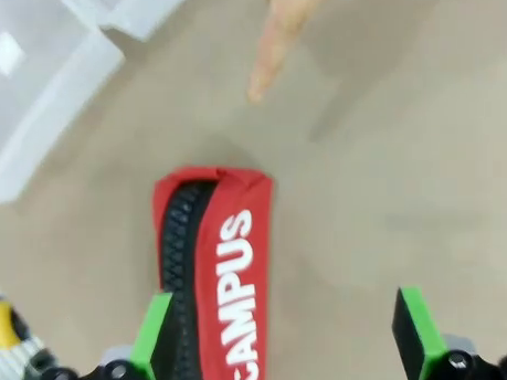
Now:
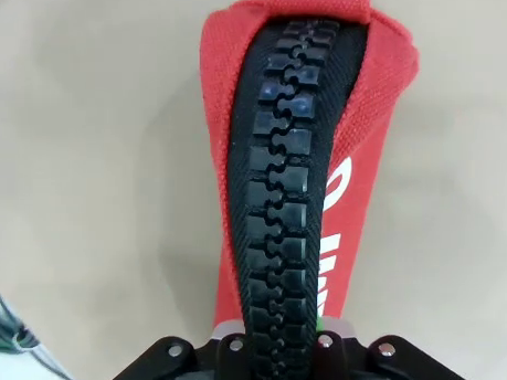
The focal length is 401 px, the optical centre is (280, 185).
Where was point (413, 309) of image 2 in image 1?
[313, 329]
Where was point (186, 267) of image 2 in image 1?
hidden
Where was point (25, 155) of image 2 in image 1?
[71, 274]
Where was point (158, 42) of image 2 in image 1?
[129, 202]
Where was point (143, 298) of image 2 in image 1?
hidden
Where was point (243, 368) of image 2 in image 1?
on the gripper
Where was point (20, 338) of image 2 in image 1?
out of view
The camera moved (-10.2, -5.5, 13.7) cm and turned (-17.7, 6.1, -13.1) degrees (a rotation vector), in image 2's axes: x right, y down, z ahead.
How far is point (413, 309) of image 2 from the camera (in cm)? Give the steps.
In image 1: (313, 329)
Lens distortion: too large to triangulate
Depth by eye ~ 21.6 cm
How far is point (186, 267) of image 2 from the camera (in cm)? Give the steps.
In image 1: hidden, so can't triangulate
Depth by eye ~ 21.1 cm
